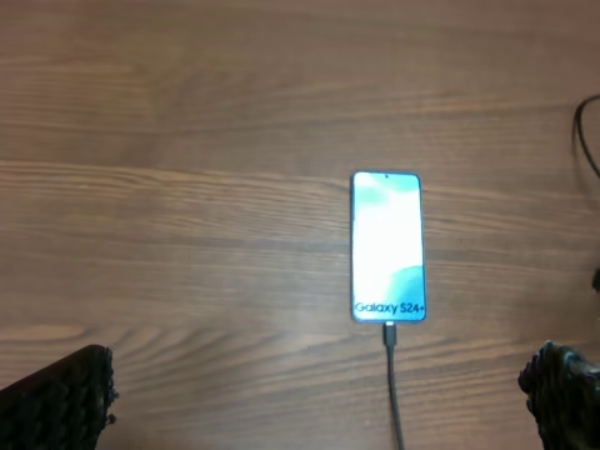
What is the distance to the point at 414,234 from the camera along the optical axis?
0.426 metres

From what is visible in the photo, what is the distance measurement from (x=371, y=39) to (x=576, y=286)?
36.9 cm

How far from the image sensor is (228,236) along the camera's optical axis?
0.416 meters

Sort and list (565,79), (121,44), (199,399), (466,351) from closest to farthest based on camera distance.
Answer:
(199,399)
(466,351)
(121,44)
(565,79)

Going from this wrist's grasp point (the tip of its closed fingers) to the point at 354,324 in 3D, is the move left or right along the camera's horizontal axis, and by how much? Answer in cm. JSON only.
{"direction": "right", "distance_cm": 5.3}

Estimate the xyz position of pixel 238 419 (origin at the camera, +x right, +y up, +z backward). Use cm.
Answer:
(-5.7, -18.0, -37.6)

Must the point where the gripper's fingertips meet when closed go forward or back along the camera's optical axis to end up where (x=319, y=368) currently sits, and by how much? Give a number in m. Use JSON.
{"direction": "forward", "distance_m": 0.299}

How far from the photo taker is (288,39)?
1.568ft

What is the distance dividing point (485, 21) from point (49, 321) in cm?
60.3

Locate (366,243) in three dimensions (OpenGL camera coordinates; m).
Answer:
(0.069, -0.019, -0.422)

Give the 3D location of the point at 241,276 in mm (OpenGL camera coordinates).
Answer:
(-58, -52, -408)

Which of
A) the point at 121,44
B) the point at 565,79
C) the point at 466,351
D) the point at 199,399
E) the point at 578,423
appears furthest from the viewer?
the point at 565,79

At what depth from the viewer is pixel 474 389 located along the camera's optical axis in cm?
40.2

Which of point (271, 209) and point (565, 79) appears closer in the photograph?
point (271, 209)

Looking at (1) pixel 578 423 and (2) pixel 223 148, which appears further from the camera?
(2) pixel 223 148

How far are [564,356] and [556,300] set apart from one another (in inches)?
16.34

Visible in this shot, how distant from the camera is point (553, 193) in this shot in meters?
0.461

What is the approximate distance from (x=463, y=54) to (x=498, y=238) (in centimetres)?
23.2

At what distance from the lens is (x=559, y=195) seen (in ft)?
1.512

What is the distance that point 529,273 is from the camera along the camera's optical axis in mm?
436

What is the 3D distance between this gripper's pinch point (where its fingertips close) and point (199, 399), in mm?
325

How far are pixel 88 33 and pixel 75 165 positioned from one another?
15.9cm

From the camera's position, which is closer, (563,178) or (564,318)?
(564,318)

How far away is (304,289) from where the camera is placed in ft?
1.347

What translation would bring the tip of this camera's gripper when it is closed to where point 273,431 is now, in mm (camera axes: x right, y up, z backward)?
(-26, -159, -281)

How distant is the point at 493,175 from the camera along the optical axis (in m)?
0.459

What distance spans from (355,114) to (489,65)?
18.9 cm
